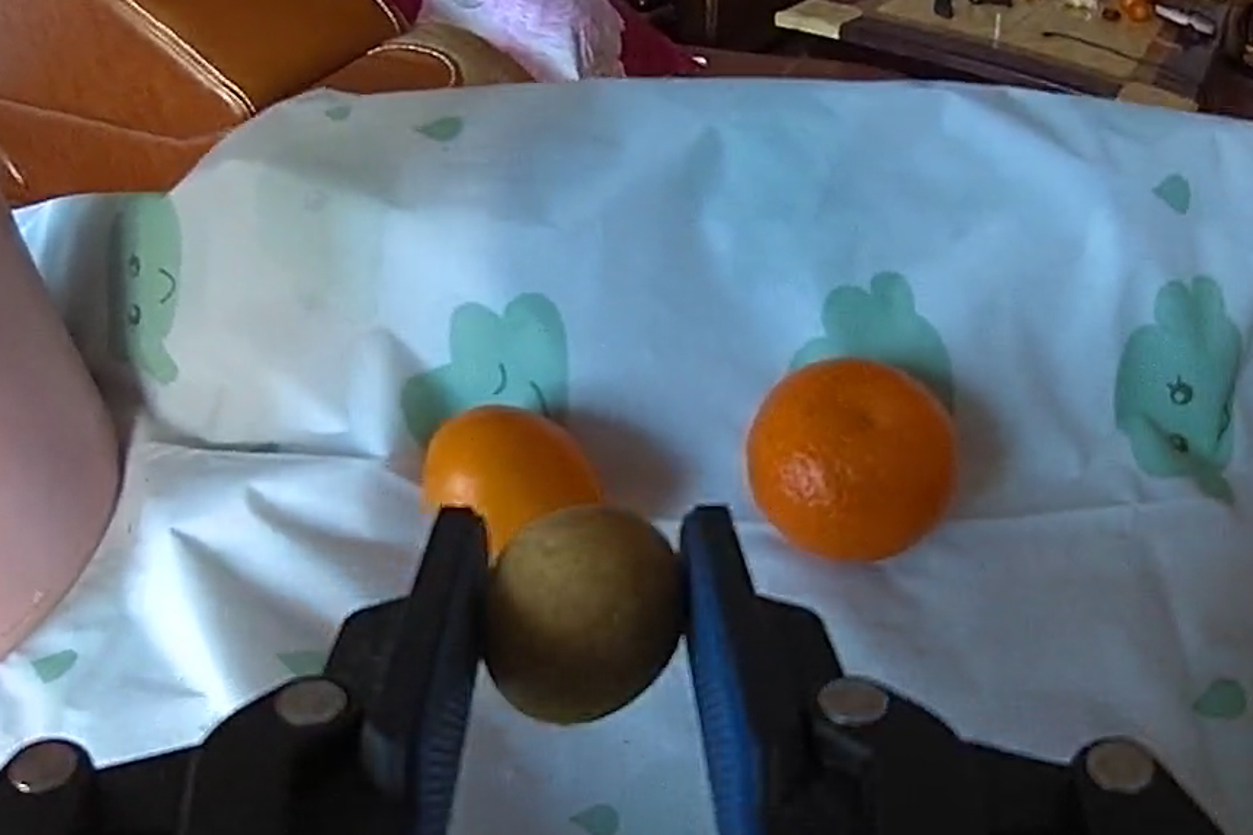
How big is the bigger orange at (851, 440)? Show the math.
Real size ≈ 4.4 cm
Edge pixels: (851, 358), (851, 562)
Size in the image = 562 - 358 = 204 px
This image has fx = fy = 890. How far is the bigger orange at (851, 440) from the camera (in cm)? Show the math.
Distance from the camera = focal length * real size / size in the image = 890 * 4.4 / 204 = 19.2 cm
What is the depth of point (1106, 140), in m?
0.218
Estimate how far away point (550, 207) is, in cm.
22.7
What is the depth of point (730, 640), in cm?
9.0
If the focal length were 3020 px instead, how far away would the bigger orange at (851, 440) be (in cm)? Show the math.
Distance from the camera = focal length * real size / size in the image = 3020 * 4.4 / 204 = 65.1 cm
